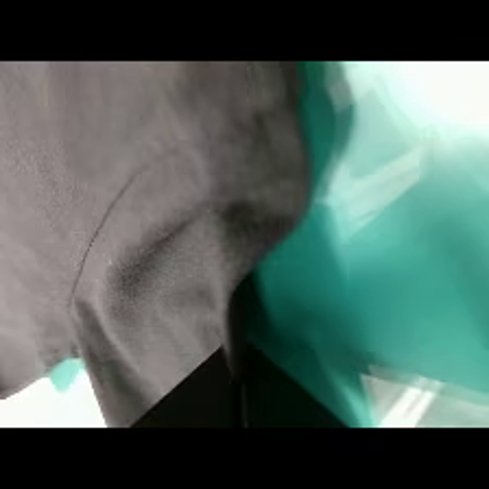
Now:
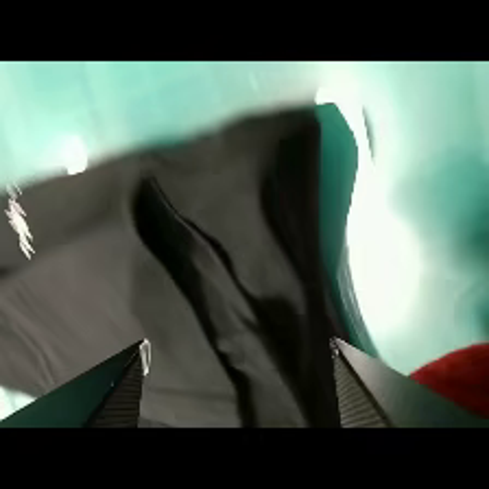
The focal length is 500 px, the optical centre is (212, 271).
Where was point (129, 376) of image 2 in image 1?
on the gripper
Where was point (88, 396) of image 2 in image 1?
on the gripper
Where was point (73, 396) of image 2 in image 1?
on the gripper
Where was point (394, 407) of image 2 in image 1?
on the gripper
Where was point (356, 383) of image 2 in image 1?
on the gripper
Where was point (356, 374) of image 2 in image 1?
on the gripper
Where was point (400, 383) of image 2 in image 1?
on the gripper
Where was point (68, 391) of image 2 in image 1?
on the gripper
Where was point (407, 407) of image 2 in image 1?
on the gripper
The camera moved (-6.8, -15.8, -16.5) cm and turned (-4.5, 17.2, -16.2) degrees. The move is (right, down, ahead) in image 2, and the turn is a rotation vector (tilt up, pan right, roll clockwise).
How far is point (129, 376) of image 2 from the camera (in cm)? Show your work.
Match in image 1: it moves with the camera, so can't triangulate
Depth ~ 14.6 cm
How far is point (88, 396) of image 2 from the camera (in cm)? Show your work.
Match in image 1: it moves with the camera, so can't triangulate
Depth ~ 12.4 cm
